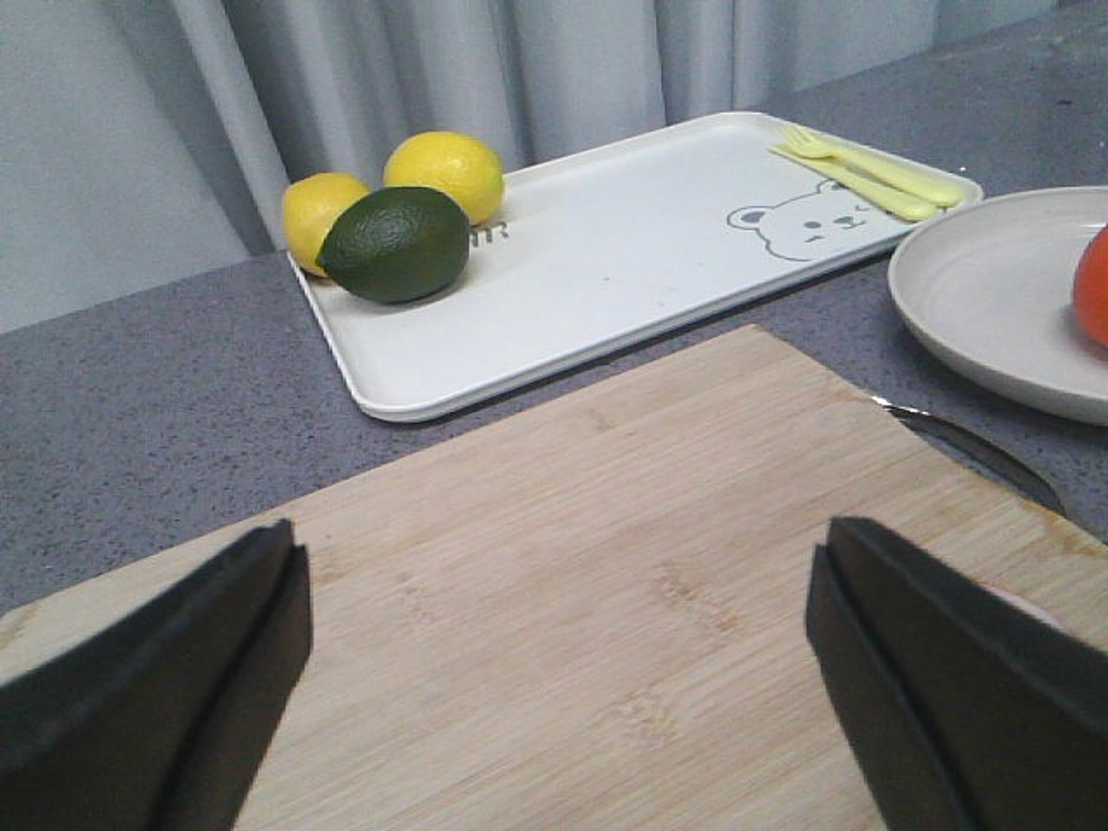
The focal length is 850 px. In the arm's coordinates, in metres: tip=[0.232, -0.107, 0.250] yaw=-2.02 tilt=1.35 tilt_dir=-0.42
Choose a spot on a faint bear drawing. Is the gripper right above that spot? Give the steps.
Faint bear drawing: at (805, 229)
Where the gripper would land: below the image
Offset right in the image: about 0.141 m
Offset up in the image: about 0.389 m
Image right, in the arm's axes = (cos(yaw), sin(yaw)) = (cos(-2.02), sin(-2.02)) = (-0.434, -0.901)
Image up, in the arm's axes = (-sin(yaw), cos(yaw)) = (0.901, -0.434)
Move = offset right * image right + offset up * image up = 0.141 * (-0.434, -0.901) + 0.389 * (0.901, -0.434) = (0.289, -0.296) m
Goal = tip + move = (0.232, -0.107) + (0.289, -0.296) = (0.521, -0.403) m
Length of the move = sqrt(0.289^2 + (-0.296)^2) = 0.414 m
Lined up (within 0.02 m)? 0.414 >= 0.02, so no
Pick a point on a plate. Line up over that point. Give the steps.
Plate: at (617, 243)
Where the gripper would land: below the image
Offset right in the image: about 0.031 m
Offset up in the image: about 0.403 m
Image right, in the arm's axes = (cos(yaw), sin(yaw)) = (cos(-2.02), sin(-2.02)) = (-0.434, -0.901)
Image up, in the arm's axes = (-sin(yaw), cos(yaw)) = (0.901, -0.434)
Move = offset right * image right + offset up * image up = 0.031 * (-0.434, -0.901) + 0.403 * (0.901, -0.434) = (0.350, -0.203) m
Goal = tip + move = (0.232, -0.107) + (0.350, -0.203) = (0.582, -0.310) m
Length of the move = sqrt(0.350^2 + (-0.203)^2) = 0.405 m
Already lined up (within 0.02 m)? 0.405 >= 0.02, so no
